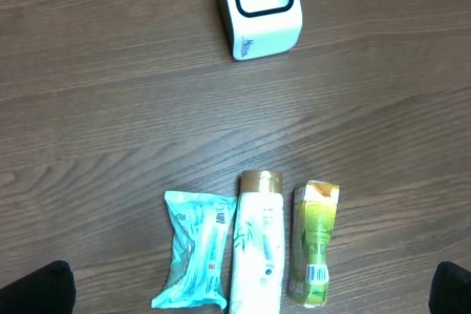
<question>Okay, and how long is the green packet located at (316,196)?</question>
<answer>The longest measurement of the green packet located at (316,196) is around 13.1 centimeters.</answer>
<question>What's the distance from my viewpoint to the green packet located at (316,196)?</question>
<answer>The green packet located at (316,196) lies at roughly 37.8 centimeters from the camera.</answer>
